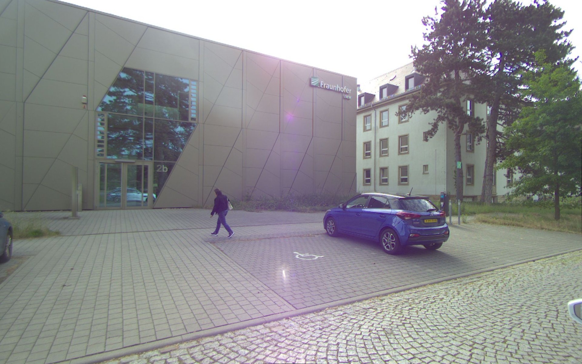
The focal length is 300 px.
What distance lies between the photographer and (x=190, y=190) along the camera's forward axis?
17.7 meters

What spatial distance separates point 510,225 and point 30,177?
2179 cm

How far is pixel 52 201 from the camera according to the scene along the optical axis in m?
14.4

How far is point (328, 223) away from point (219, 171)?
10.6 m

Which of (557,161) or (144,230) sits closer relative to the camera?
(144,230)

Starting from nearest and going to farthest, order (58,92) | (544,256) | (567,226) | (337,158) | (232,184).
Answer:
(544,256)
(567,226)
(58,92)
(232,184)
(337,158)

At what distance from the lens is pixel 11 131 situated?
1368 cm

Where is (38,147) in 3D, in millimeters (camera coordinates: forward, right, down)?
(14200, -12128, -1682)

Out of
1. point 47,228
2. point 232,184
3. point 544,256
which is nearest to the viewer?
point 544,256

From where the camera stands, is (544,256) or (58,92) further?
(58,92)

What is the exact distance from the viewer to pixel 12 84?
541 inches

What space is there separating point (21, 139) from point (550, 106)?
25.0 metres

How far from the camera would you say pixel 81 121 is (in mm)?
14994

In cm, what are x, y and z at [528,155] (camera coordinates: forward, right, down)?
(1432, 1130, -133)

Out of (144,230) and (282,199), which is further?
(282,199)

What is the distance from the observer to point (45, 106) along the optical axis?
14342mm

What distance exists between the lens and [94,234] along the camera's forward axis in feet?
28.6

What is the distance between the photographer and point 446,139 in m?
30.2

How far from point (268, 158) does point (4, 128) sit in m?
13.2

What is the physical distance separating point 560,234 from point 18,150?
22.8 metres

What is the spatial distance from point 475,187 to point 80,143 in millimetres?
35659

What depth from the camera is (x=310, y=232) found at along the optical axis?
32.2 ft

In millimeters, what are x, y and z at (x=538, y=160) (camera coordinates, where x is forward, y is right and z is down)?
(15634, 12859, -1216)
